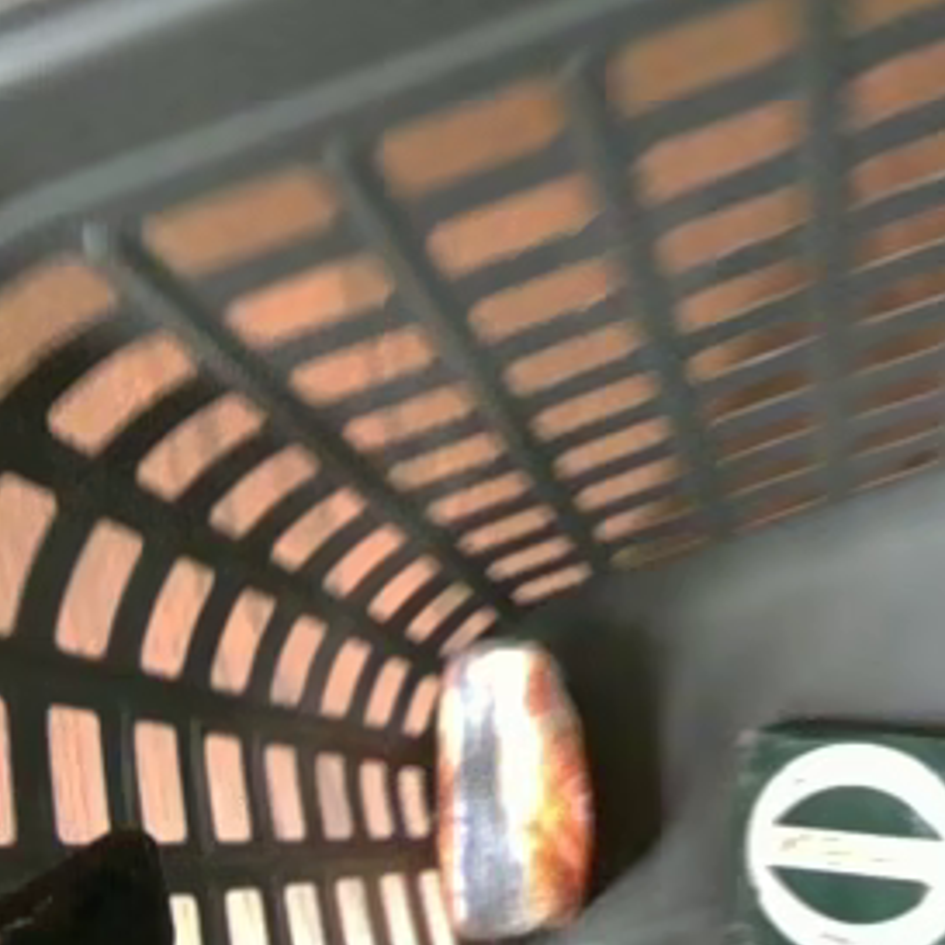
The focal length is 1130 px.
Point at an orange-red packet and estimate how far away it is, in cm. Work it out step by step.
Location: (514, 787)
Opposite edges: (515, 642), (515, 936)
Span in the image = 936 − 642 = 294 px
True span ≈ 7.5 cm
Distance = focal length × true span ÷ span in the image = 1130 × 7.5 ÷ 294 = 28.8 cm
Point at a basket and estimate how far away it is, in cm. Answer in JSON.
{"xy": [534, 292], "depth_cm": 20.5}
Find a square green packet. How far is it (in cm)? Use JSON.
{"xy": [870, 856], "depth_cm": 29.6}
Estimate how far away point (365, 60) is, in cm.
14.8
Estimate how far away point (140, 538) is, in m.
0.208
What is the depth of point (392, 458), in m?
0.242
